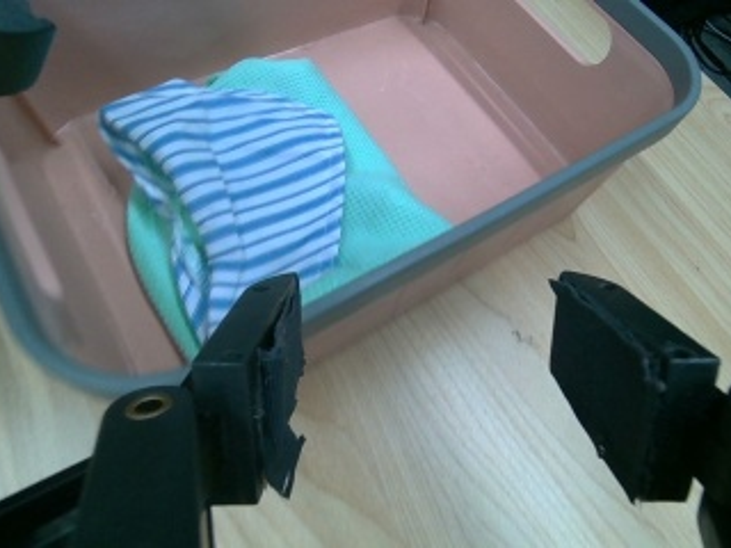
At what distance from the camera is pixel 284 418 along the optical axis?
0.08 meters

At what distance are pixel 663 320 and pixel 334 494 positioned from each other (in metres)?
0.16

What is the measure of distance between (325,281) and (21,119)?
0.16 m

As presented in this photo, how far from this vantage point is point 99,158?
25.5 cm

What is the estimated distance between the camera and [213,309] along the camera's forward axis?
0.20 m

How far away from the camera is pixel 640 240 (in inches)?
10.80

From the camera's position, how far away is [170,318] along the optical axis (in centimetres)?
21.5

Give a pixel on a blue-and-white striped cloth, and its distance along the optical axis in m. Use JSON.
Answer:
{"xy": [245, 172], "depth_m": 0.226}

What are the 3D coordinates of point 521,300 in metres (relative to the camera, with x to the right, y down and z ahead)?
(0.080, 0.013, 0.250)

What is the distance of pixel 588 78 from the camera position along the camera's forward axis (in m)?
0.25

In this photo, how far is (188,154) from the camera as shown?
213 mm

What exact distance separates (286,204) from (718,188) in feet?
0.88

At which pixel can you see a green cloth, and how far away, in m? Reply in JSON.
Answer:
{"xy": [382, 195], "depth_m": 0.228}

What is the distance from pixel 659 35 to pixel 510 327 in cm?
14.9

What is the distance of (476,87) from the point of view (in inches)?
11.98

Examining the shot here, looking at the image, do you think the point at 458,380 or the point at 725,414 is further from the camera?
the point at 458,380

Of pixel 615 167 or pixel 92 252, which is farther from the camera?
pixel 92 252

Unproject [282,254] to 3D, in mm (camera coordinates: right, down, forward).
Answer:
(-35, -8, 210)
